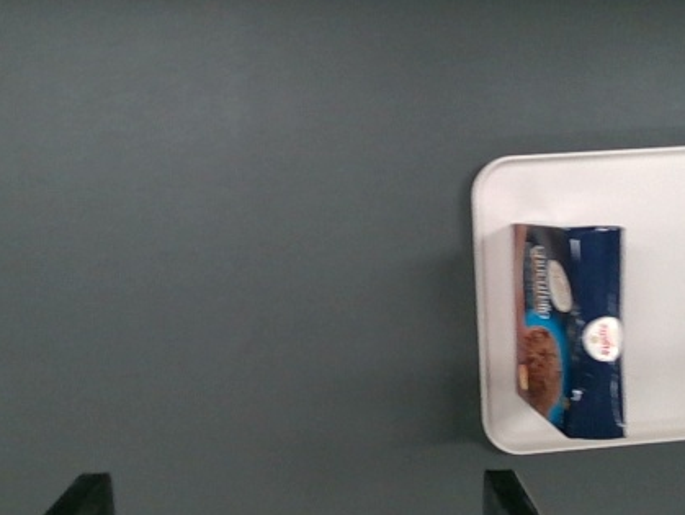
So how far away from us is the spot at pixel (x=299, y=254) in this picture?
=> It's 48.4 centimetres away.
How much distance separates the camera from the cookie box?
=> Somewhere near 38.2 centimetres.
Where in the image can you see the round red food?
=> There isn't a round red food in this view.
